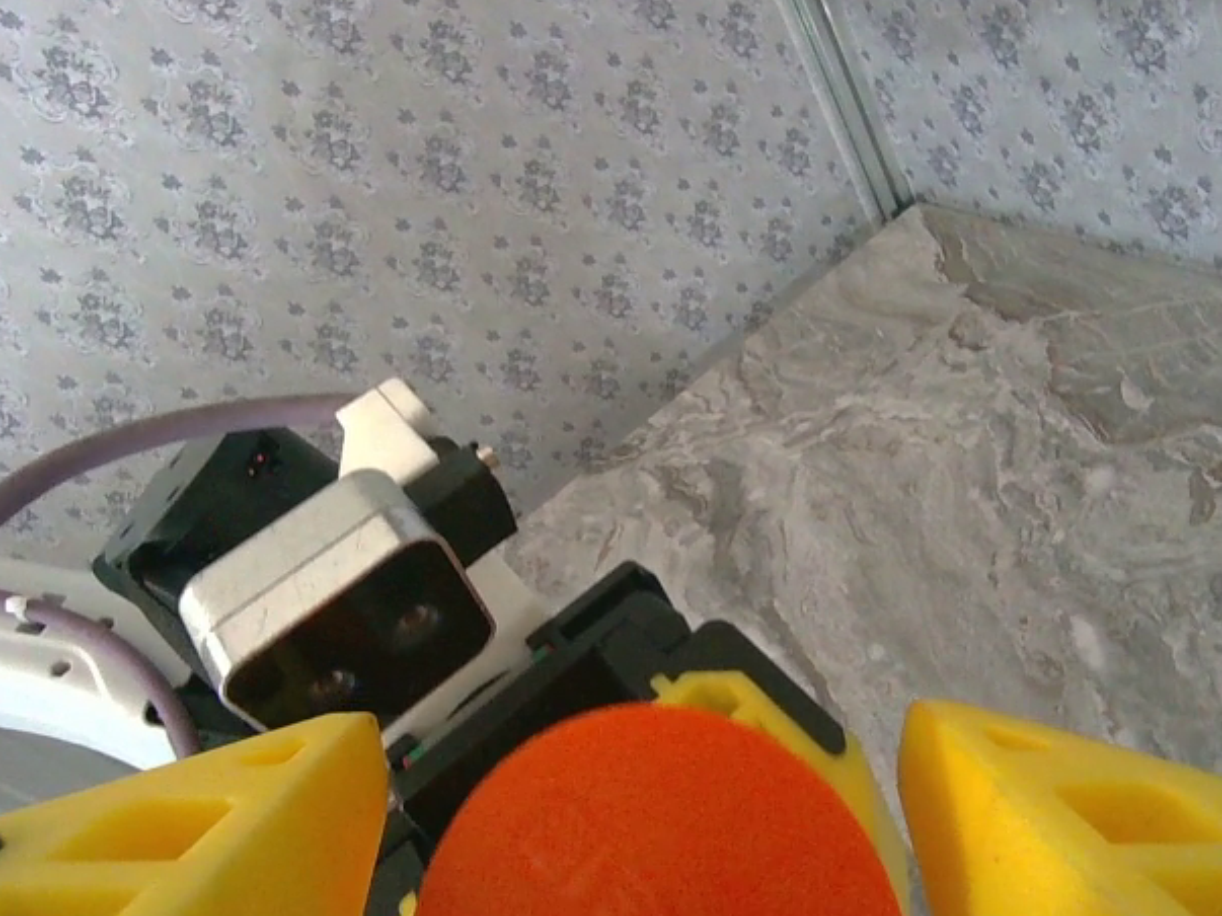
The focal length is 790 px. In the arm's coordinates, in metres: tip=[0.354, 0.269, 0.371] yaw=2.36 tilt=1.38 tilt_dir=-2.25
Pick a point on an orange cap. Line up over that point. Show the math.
Orange cap: pixel (661, 819)
Where the gripper would land: (641, 744)
Gap right in the image ~ 0.005 m
Gap up in the image ~ -0.012 m
Image right, in the arm's axes = (cos(yaw), sin(yaw)) = (cos(2.36), sin(2.36)) = (-0.710, 0.704)
Image up, in the arm's axes = (-sin(yaw), cos(yaw)) = (-0.704, -0.710)
Move = gap right * image right + gap up * image up = 0.005 * (-0.710, 0.704) + (-0.012) * (-0.704, -0.710) = (0.005, 0.012) m
Goal = tip + move = (0.354, 0.269) + (0.005, 0.012) = (0.359, 0.281) m
Length of the move = sqrt(0.005**2 + 0.012**2) = 0.013 m
Lined up before the move (within 0.02 m)? 0.013 < 0.02, so yes
